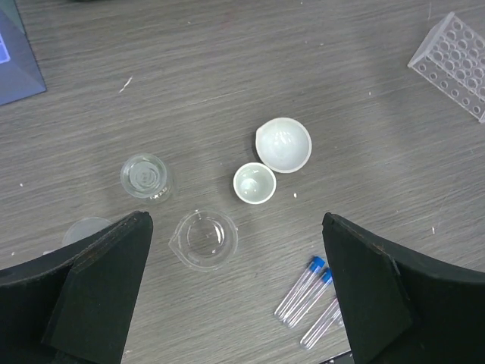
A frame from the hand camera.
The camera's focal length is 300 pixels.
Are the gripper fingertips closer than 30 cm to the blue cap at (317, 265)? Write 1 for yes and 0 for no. 1
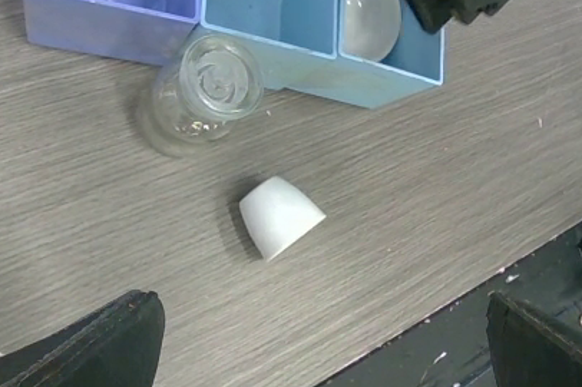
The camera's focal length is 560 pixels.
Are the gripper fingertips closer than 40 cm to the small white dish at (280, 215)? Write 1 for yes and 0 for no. 1
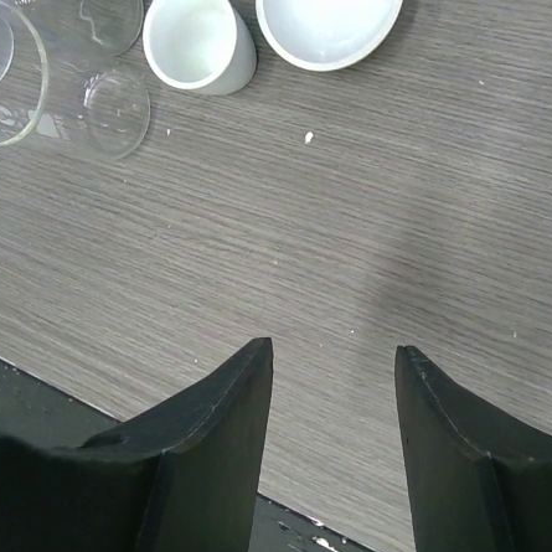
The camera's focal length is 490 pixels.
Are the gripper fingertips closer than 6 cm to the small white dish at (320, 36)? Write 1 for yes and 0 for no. 0
